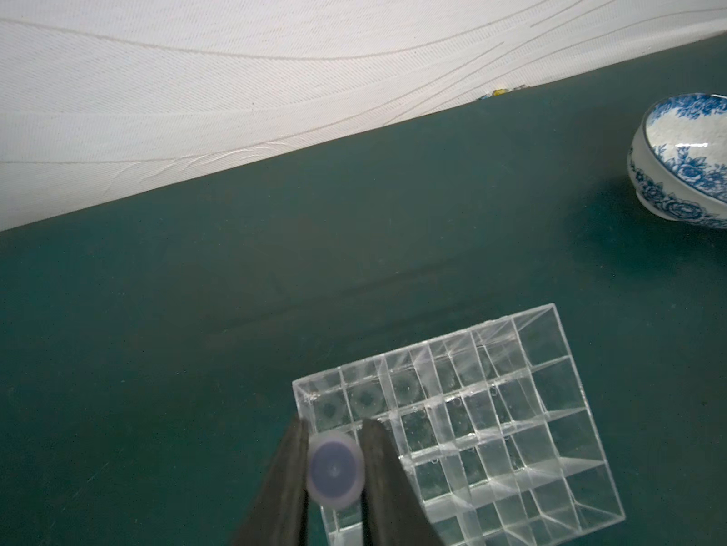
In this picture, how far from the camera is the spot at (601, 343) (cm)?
I'd estimate 24cm.
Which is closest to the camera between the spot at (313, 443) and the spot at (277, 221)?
The spot at (313, 443) is in front.
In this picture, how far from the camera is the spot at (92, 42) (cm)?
Roughly 20cm from the viewpoint.
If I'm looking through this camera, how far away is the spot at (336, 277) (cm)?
It's 25cm away.
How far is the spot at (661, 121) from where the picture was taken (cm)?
Approximately 27cm.
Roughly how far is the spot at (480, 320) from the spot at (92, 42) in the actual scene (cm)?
roughly 35cm
